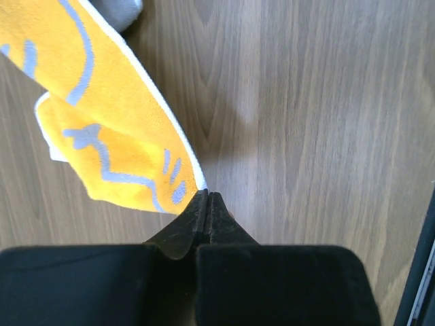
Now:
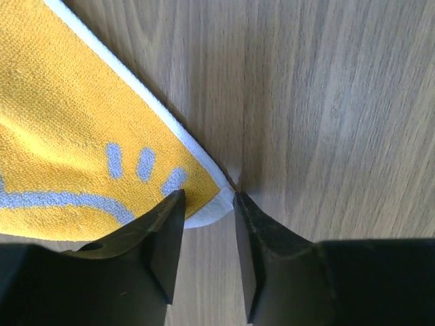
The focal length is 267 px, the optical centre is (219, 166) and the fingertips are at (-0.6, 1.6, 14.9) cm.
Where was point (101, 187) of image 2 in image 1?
[157, 178]
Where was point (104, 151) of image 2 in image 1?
[163, 154]
